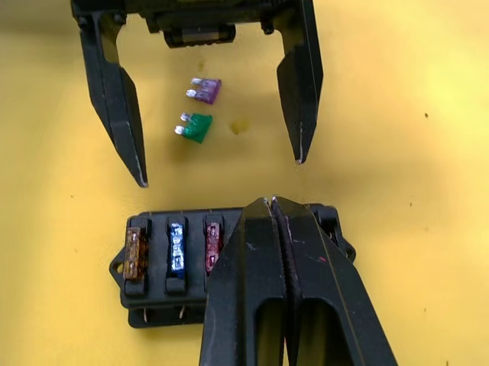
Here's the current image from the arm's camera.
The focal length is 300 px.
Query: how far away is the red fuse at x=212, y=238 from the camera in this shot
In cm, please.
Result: Approximately 11.3 cm.
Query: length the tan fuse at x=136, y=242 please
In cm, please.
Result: Roughly 1.9 cm.
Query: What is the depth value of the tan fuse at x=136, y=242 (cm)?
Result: About 11.2 cm from the camera.
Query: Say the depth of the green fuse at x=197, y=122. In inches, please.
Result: About 6.8 in from the camera.
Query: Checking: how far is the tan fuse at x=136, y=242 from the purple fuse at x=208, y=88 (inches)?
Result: ~4.4 in
